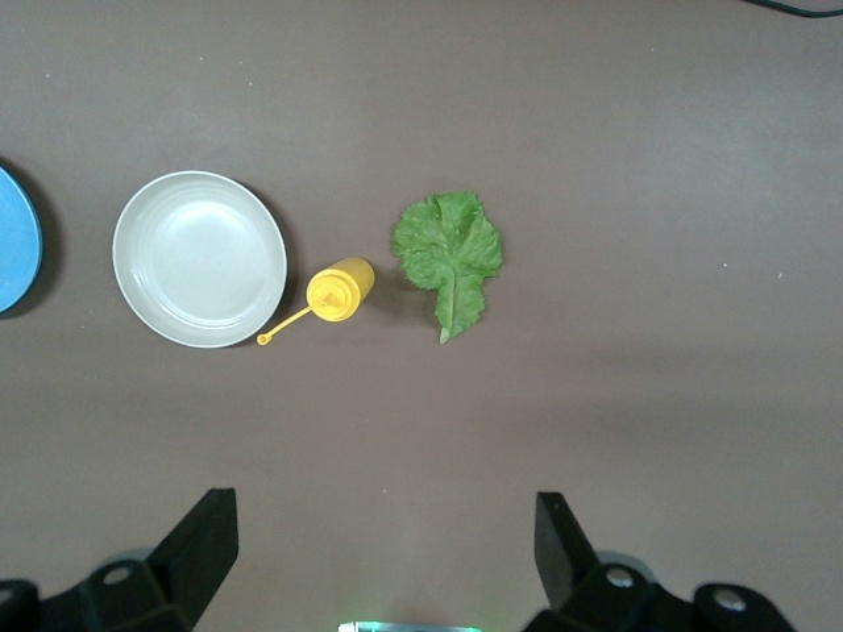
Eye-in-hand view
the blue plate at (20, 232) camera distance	58 cm.
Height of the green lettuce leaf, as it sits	2 cm.
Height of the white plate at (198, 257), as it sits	2 cm.
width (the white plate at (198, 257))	20 cm.
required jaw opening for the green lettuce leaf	11 cm.
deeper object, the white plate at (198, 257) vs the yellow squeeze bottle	The white plate.
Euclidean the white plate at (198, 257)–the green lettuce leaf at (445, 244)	28 cm.
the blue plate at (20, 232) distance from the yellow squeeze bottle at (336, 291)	42 cm.
